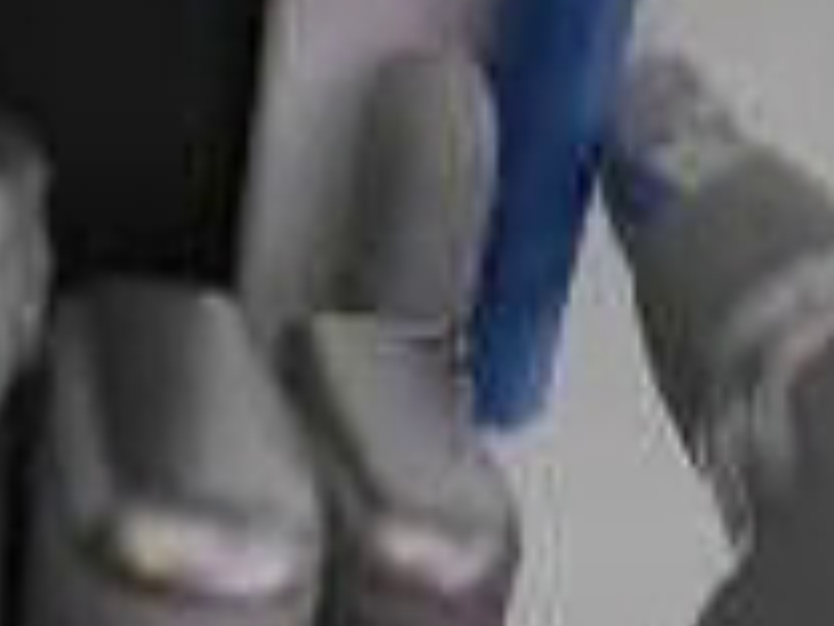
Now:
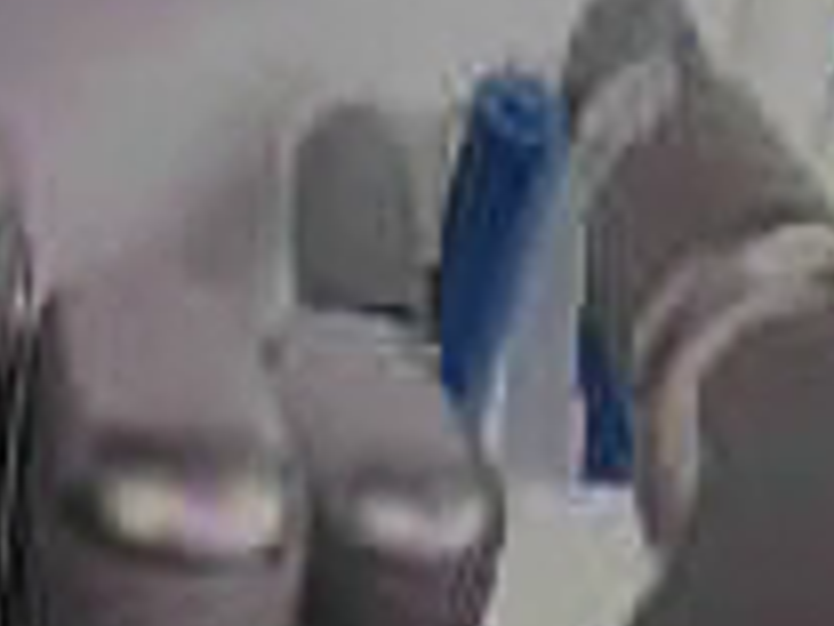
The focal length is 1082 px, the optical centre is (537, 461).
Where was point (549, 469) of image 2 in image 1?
out of view
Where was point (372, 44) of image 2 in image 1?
out of view
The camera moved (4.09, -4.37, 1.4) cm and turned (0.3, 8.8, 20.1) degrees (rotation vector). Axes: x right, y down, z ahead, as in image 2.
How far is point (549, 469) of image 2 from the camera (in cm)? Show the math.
Same point in image 1: out of view, so can't triangulate
Estimated depth ~ 22.5 cm
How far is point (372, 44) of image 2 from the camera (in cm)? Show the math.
Same point in image 1: out of view, so can't triangulate
Estimated depth ~ 14.9 cm
